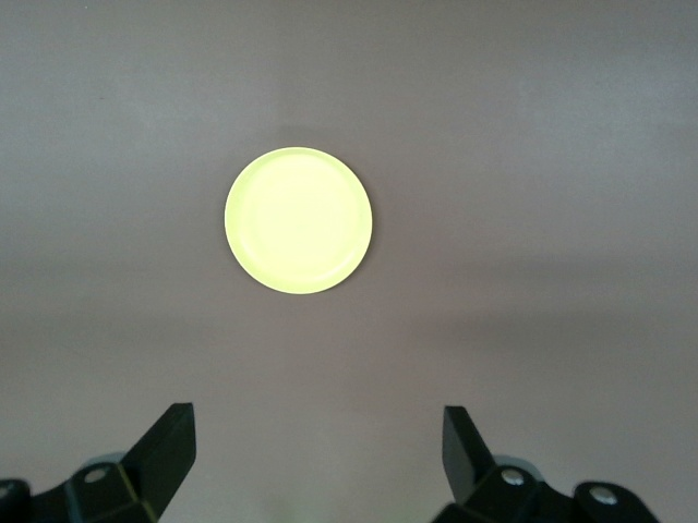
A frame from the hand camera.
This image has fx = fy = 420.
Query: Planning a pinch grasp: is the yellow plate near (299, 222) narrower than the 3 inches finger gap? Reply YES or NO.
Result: NO
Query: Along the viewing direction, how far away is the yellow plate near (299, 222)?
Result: Roughly 54.1 centimeters
